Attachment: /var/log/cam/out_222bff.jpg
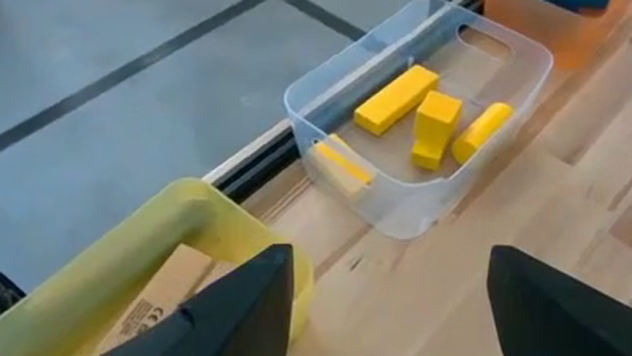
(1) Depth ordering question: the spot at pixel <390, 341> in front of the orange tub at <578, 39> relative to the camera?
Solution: yes
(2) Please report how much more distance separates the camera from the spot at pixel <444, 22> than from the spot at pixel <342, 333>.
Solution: approx. 0.143 m
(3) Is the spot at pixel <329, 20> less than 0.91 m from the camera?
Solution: no
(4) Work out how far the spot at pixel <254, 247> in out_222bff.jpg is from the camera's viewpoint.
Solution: approx. 0.364 m
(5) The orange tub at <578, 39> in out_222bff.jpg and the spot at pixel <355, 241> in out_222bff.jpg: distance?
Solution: approx. 0.298 m
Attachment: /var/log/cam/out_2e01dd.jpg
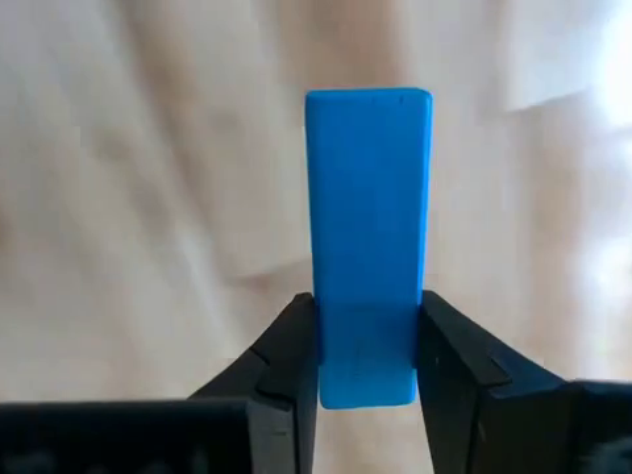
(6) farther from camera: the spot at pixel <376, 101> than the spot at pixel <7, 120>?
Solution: no
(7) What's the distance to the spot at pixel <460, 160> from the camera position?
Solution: approx. 0.170 m
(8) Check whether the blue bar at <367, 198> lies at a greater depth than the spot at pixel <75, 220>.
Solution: no
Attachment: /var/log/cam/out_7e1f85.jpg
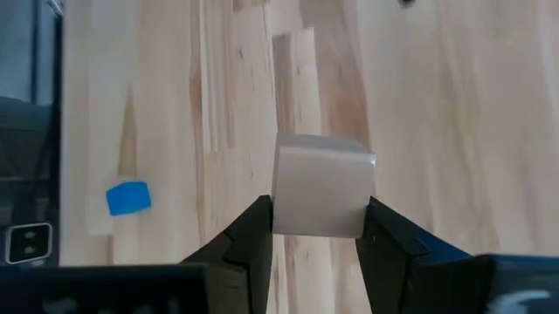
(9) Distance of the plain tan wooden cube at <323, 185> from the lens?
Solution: approx. 0.088 m
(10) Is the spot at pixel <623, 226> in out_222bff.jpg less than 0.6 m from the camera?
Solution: yes
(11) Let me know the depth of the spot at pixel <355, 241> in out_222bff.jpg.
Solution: approx. 0.402 m
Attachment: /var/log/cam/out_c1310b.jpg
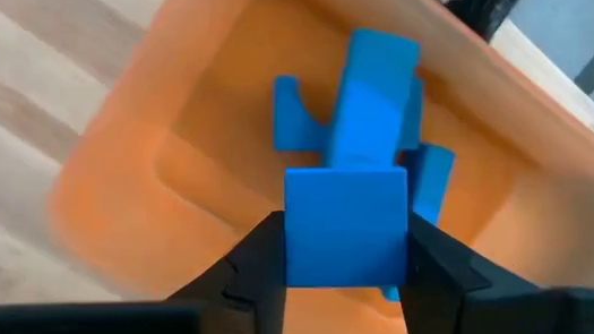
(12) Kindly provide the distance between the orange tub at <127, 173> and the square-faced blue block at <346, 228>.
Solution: approx. 0.129 m
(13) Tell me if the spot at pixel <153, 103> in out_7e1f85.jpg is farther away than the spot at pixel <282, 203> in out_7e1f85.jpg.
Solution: yes
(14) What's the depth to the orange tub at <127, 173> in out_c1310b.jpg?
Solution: approx. 0.178 m
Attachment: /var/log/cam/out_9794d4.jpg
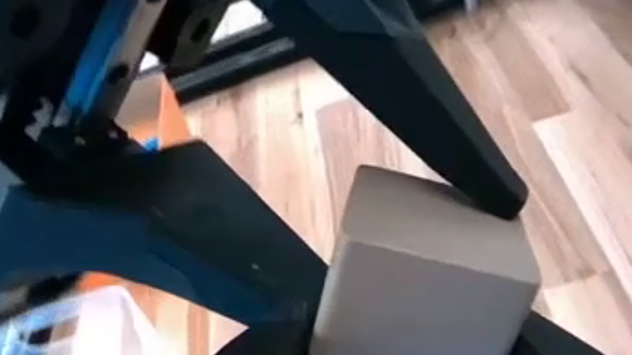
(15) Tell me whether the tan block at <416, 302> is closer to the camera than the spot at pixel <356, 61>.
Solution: yes
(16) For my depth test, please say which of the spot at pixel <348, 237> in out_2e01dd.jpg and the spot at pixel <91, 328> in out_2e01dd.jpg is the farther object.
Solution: the spot at pixel <91, 328> in out_2e01dd.jpg
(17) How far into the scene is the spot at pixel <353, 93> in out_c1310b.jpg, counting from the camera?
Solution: approx. 0.135 m
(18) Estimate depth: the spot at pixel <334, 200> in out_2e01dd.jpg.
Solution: approx. 0.082 m
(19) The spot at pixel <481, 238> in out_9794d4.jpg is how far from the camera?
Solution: approx. 0.094 m
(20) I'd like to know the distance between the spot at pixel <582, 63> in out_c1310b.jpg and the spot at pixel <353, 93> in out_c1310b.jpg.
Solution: approx. 1.260 m
